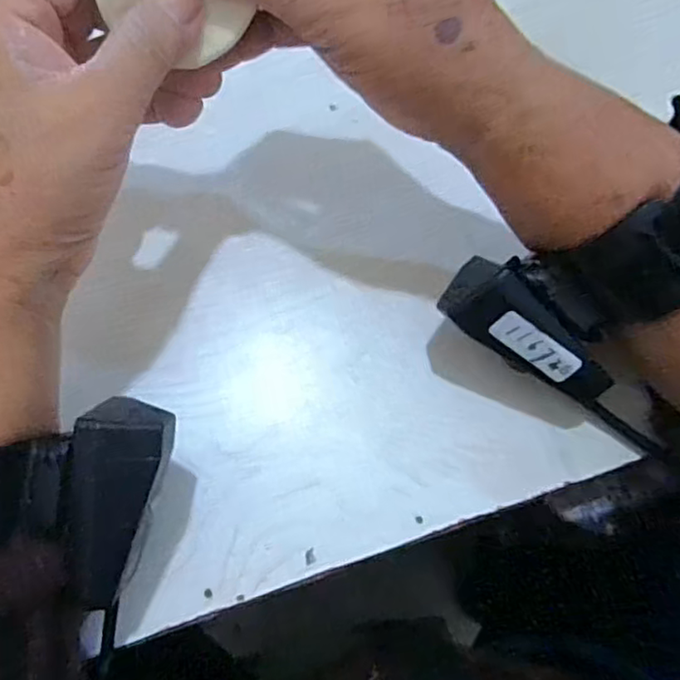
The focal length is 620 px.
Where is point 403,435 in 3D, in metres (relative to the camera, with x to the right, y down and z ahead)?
(0.027, 0.043, 0.289)

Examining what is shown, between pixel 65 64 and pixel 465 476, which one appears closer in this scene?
pixel 65 64

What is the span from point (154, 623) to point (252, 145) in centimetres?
23.5

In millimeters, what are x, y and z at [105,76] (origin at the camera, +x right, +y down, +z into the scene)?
(-77, -87, 191)

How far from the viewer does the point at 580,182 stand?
21.9cm

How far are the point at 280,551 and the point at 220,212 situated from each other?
0.547 feet

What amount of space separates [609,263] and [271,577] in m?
0.181

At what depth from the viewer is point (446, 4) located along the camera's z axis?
0.199 metres

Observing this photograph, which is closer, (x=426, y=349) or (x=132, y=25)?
(x=132, y=25)

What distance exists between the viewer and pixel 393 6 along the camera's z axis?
0.638 ft

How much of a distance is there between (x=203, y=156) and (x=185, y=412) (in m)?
0.137

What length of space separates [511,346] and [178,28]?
17.5 centimetres

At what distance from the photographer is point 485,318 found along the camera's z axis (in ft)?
0.844

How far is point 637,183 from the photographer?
0.220 m

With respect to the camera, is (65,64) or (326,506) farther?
(326,506)

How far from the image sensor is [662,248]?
0.223 metres

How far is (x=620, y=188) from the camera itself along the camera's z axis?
0.219 meters

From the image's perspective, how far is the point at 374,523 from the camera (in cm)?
27.6

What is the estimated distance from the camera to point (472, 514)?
279 millimetres

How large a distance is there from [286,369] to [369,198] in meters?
0.102

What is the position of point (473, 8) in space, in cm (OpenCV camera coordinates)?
(4.3, -10.8, 20.4)
